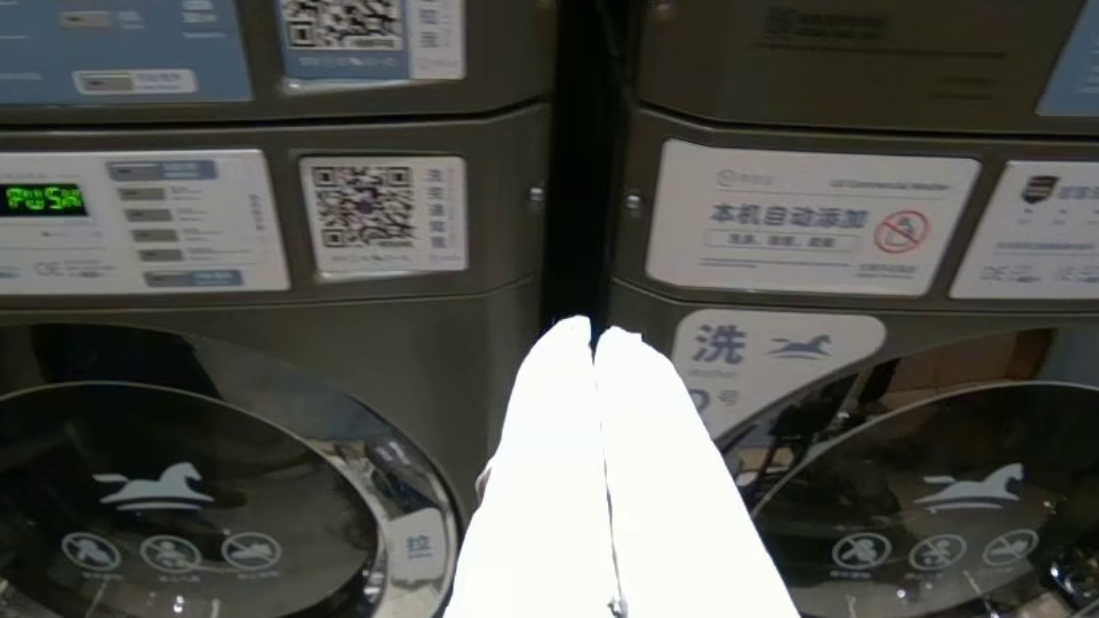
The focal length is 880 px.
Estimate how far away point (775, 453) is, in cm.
73.4
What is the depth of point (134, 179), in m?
0.528
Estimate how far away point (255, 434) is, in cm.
71.9
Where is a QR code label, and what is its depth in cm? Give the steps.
Position in the image: (384, 202)
Endpoints: (310, 217), (464, 212)
Size in pixels = sqrt((464 - 310)^2 + (217 - 212)^2) = 154 px
Actual size: about 9.9 cm
Depth = focal length * actual size / size in pixels = 880 * 9.9 / 154 = 56.6 cm
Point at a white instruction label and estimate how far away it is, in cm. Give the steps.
Position in the image: (775, 219)
Endpoints: (654, 212), (952, 230)
Size in pixels = sqrt((952 - 654)^2 + (230 - 212)^2) = 299 px
Actual size: about 19.3 cm
Depth = focal length * actual size / size in pixels = 880 * 19.3 / 299 = 56.8 cm
